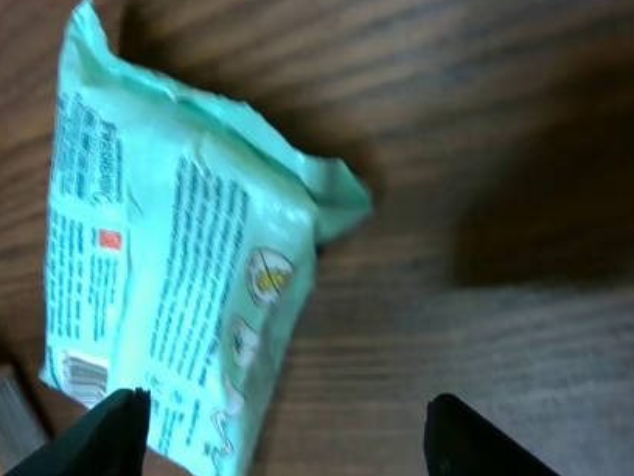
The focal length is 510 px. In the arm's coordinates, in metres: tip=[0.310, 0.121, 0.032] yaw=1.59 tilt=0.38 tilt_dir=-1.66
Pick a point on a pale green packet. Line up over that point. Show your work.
Pale green packet: at (195, 209)
Going straight down, the gripper lands at: (347, 314)
Offset right in the picture ≈ -0.027 m
Offset up in the picture ≈ 0.034 m
Picture right, in the arm's axes = (cos(yaw), sin(yaw)) = (cos(1.59), sin(1.59)) = (-0.019, 1.000)
Picture up, in the arm's axes = (-sin(yaw), cos(yaw)) = (-1.000, -0.019)
Move = offset right · picture right + offset up · picture up = -0.027 · (-0.019, 1.000) + 0.034 · (-1.000, -0.019) = (-0.033, -0.028) m
Goal = tip + move = (0.310, 0.121) + (-0.033, -0.028) = (0.277, 0.093) m
Distance to move = √((-0.033)² + (-0.028)²) = 0.043 m
Lined up already (within 0.02 m)? 0.043 ≥ 0.02, so no
